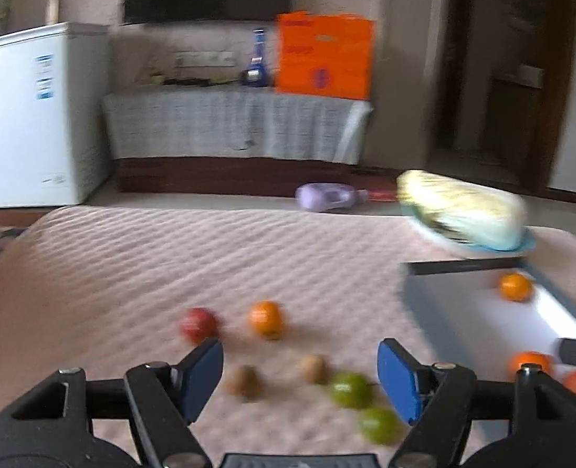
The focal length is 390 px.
Pick the nearer of the spot at pixel [54, 186] and the spot at pixel [171, 172]. The spot at pixel [54, 186]
Pick the nearer of the spot at pixel [306, 368] and the spot at pixel [411, 401]. The spot at pixel [411, 401]
Pick the nearer of the spot at pixel [538, 190] and the spot at pixel [377, 272]. The spot at pixel [377, 272]
